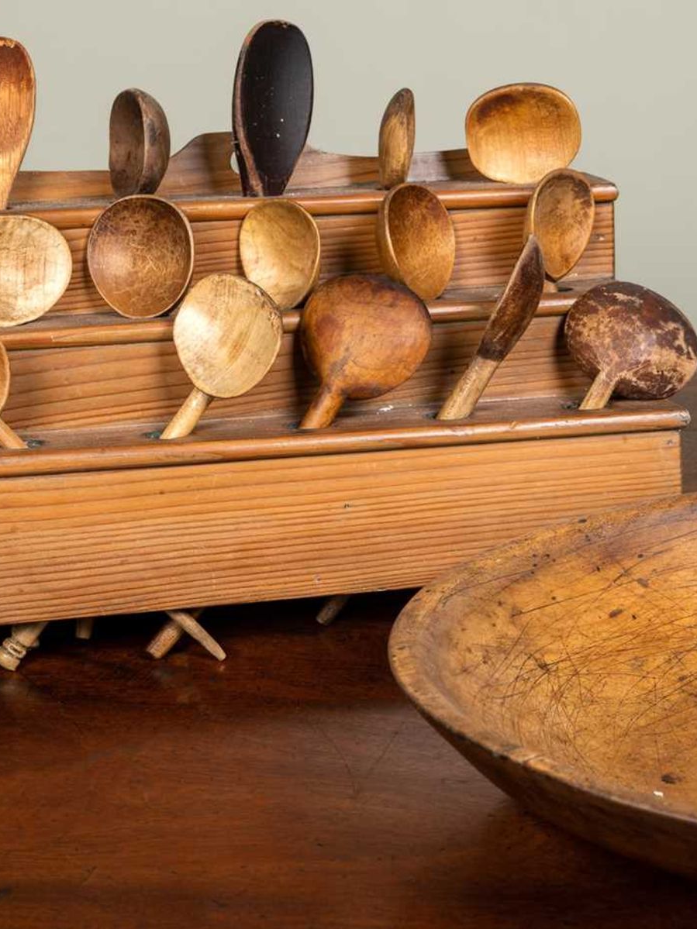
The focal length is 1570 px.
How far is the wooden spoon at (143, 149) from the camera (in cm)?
94.7
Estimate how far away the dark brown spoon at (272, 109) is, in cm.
95.2
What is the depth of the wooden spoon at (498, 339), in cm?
90.4
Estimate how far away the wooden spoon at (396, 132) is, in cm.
97.4
